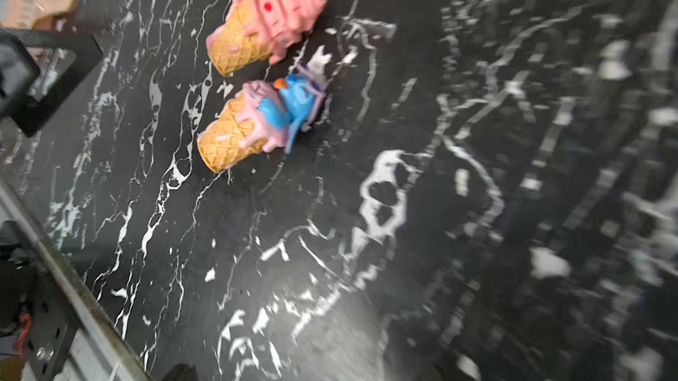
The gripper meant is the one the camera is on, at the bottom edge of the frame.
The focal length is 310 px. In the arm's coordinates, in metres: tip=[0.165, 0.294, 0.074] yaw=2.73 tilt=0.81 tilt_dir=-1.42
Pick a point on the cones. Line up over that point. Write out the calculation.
Cones: at (250, 125)
Spot straight below the gripper: (370, 339)
Offset right in the picture ≈ -0.047 m
Offset up in the picture ≈ 0.098 m
Picture right, in the arm's axes = (cos(yaw), sin(yaw)) = (cos(2.73), sin(2.73)) = (-0.916, 0.400)
Picture up, in the arm's axes = (-sin(yaw), cos(yaw)) = (-0.400, -0.916)
Move = offset right × picture right + offset up × picture up = -0.047 × (-0.916, 0.400) + 0.098 × (-0.400, -0.916) = (0.004, -0.109) m
Goal = tip + move = (0.165, 0.294) + (0.004, -0.109) = (0.169, 0.185) m
Length of the move = √(0.004² + (-0.109)²) = 0.109 m
Lined up before moving (within 0.02 m)? 0.109 ≥ 0.02, so no
